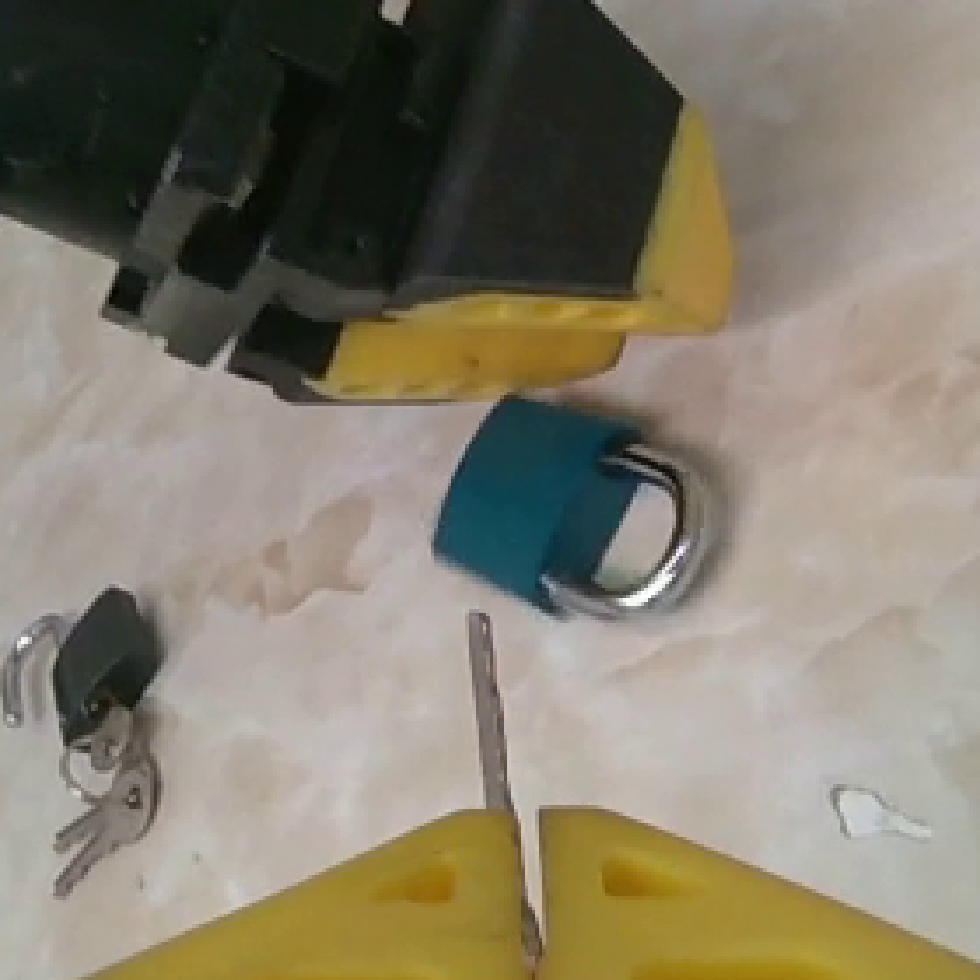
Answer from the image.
Q1. Can you tell me if the smaller dark padlock is narrow enough for a gripper that opens to 2 centimeters?
[A] Yes
[B] No
A1. B

Q2. hey, quick one: which side does the smaller dark padlock need to scoot toward to be centred horizontally in the picture?
[A] left
[B] right
A2. B

Q3. Which way sideways should the key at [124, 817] move so that it sits halfway across the photo horizontally?
[A] left
[B] right
A3. B

Q4. To head to the key, should the smaller dark padlock move down or up in the image?
[A] up
[B] down
A4. B

